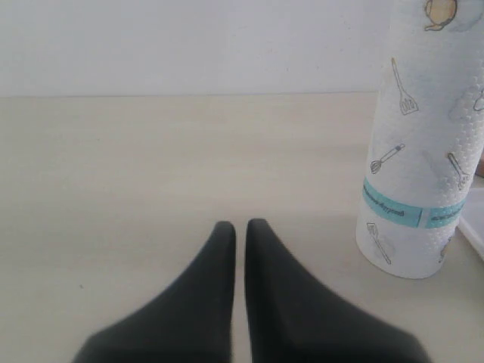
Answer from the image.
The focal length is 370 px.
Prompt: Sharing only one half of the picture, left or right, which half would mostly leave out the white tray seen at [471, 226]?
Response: left

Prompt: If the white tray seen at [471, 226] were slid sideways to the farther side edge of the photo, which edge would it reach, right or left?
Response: left

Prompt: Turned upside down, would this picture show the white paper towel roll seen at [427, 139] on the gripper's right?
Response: no

